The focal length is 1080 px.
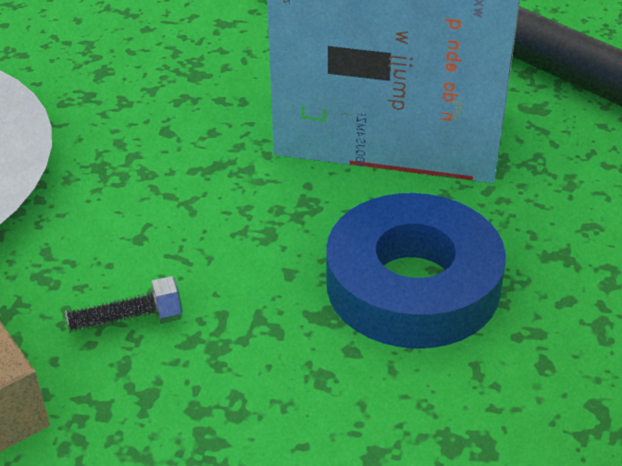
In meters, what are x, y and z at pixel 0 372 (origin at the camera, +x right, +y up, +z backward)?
(-0.106, -0.048, -0.369)

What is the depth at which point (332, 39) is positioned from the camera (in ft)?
1.505

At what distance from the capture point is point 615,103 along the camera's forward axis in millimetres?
531

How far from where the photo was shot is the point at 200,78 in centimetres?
55.8

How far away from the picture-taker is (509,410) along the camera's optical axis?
1.293 feet

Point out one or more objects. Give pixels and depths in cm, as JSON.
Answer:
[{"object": "bolt", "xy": [148, 303], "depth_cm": 42.3}]

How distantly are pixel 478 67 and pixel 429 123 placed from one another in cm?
3.7

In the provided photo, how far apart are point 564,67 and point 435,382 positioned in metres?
0.208

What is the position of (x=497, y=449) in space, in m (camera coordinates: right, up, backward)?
(0.066, -0.077, -0.381)

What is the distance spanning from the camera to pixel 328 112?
48.5 cm

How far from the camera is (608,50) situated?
1.729 feet

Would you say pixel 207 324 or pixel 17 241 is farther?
pixel 17 241

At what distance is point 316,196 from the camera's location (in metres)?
0.486

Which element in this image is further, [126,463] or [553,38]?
[553,38]

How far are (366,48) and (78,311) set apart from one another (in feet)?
0.533

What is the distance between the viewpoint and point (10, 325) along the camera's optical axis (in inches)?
16.86

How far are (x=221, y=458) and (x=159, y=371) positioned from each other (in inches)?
1.89

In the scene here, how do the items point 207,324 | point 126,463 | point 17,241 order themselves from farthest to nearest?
point 17,241 > point 207,324 > point 126,463
